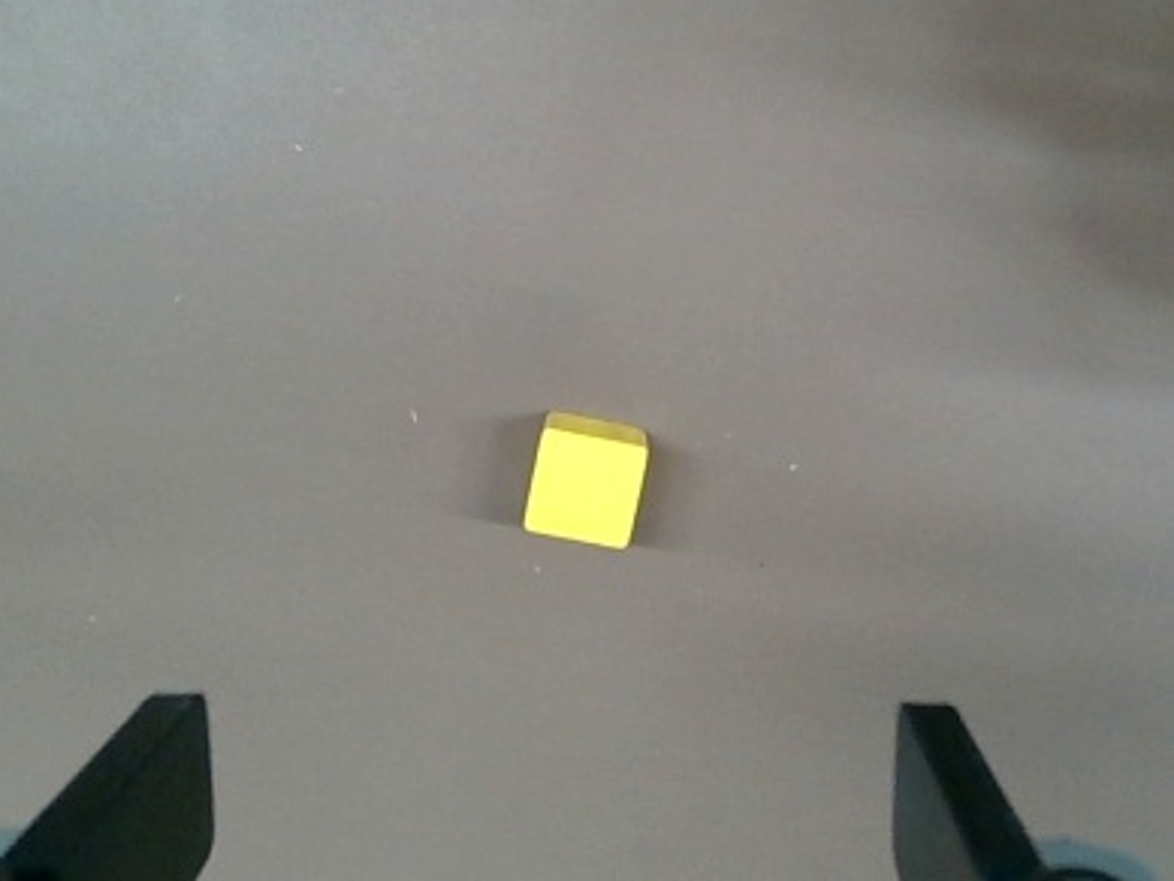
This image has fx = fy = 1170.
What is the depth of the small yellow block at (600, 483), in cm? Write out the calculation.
True span ~ 4.9 cm
Edges: (536, 470), (640, 491)
Span in the image = sqrt((640 - 536)**2 + (491 - 470)**2) = 106 px
Depth = focal length * true span / span in the image = 1170 * 4.9 / 106 = 54.1 cm
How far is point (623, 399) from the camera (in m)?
0.586
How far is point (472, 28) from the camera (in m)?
0.568
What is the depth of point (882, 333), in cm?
58.5
